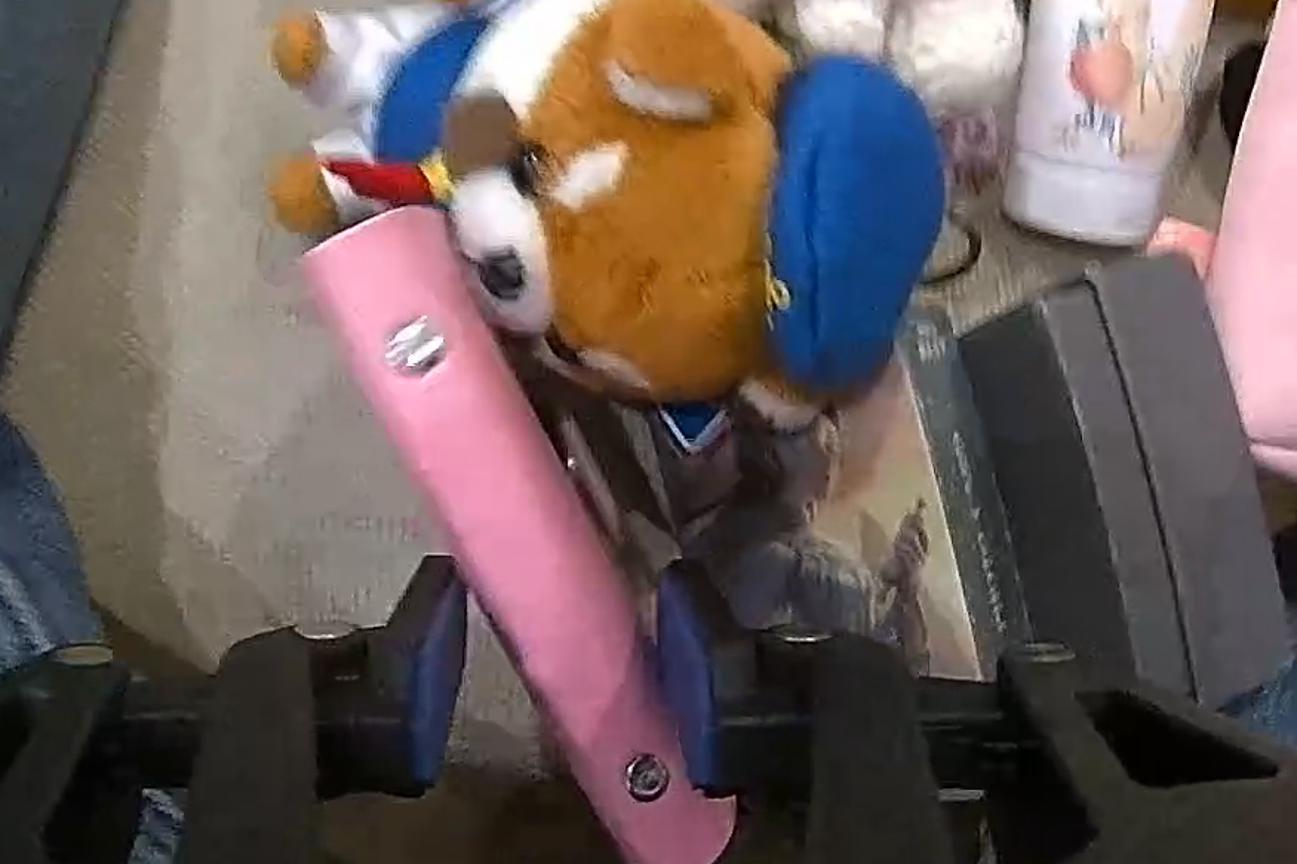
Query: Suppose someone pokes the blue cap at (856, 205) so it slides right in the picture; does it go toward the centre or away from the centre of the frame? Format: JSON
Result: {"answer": "away from the centre"}
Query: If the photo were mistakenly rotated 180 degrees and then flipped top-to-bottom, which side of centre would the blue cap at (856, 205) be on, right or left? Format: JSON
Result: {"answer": "left"}
